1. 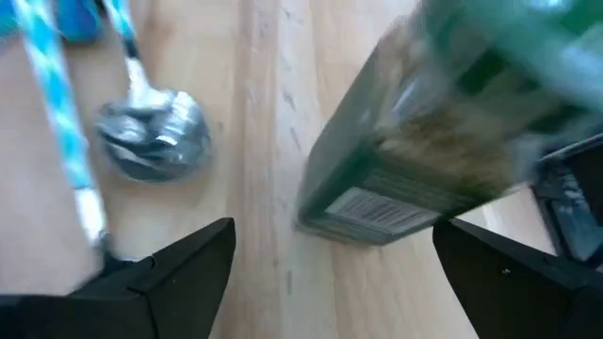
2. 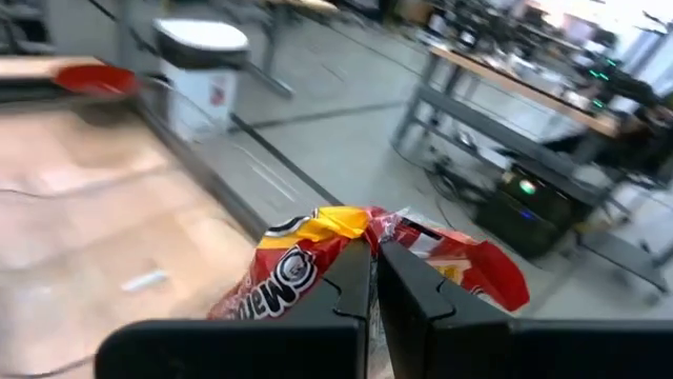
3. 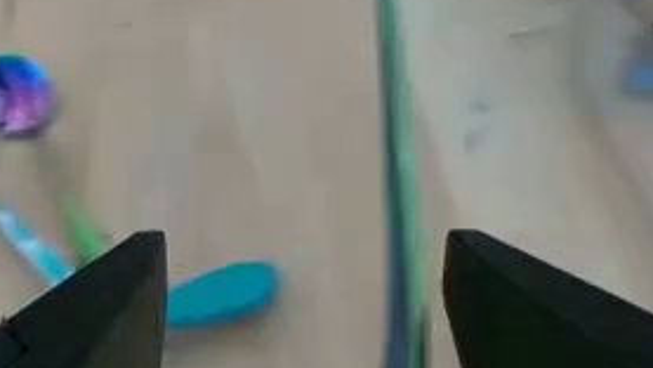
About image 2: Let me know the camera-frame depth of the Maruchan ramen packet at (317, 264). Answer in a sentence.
It's about 10.6 centimetres away.

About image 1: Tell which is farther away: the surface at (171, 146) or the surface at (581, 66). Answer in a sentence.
The surface at (171, 146) is more distant.

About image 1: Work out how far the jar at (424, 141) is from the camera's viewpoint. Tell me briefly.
Looks like 6.8 centimetres.

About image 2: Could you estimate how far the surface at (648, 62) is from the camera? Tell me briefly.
Approximately 232.1 centimetres.

